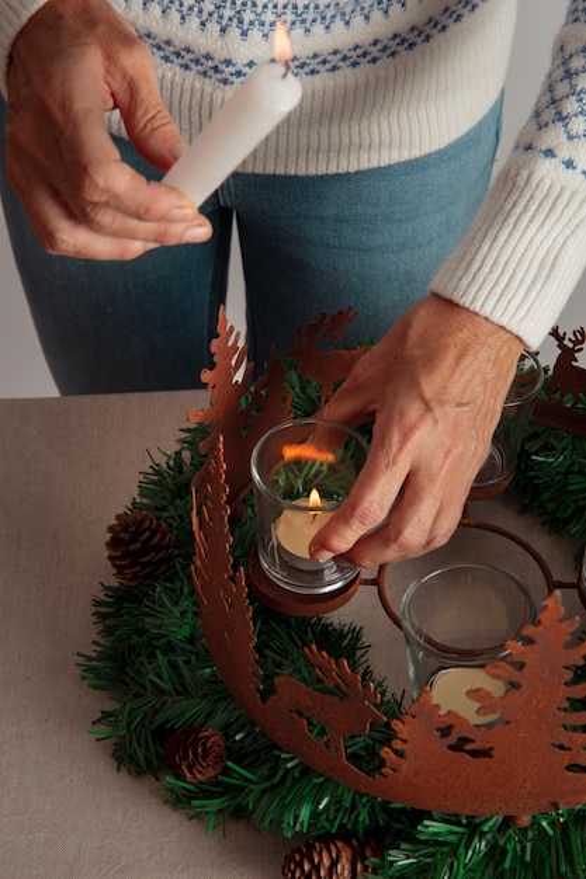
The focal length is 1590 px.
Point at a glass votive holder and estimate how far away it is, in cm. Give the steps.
Location: (302, 499)
Edge pixels: (293, 590), (311, 419)
Span in the image = sqrt((311 - 293)^2 + (590 - 419)^2) = 172 px
Actual span ≈ 9.6 cm
Depth = focal length * actual span / span in the image = 1590 * 9.6 / 172 = 88.7 cm
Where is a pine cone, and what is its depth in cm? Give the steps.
Location: (139, 548)
Edge pixels: (134, 510), (144, 584)
Span in the image = sqrt((144 - 134)^2 + (584 - 510)^2) = 75 px
Actual span ≈ 4.3 cm
Depth = focal length * actual span / span in the image = 1590 * 4.3 / 75 = 91.2 cm
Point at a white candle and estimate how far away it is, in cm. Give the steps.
Location: (238, 125)
Edge pixels: (183, 193), (291, 54)
Span in the image = sqrt((291 - 183)^2 + (193 - 54)^2) = 176 px
Actual span ≈ 7.4 cm
Depth = focal length * actual span / span in the image = 1590 * 7.4 / 176 = 66.9 cm
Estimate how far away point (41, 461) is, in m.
1.04
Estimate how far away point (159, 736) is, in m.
0.87
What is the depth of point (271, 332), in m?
1.20
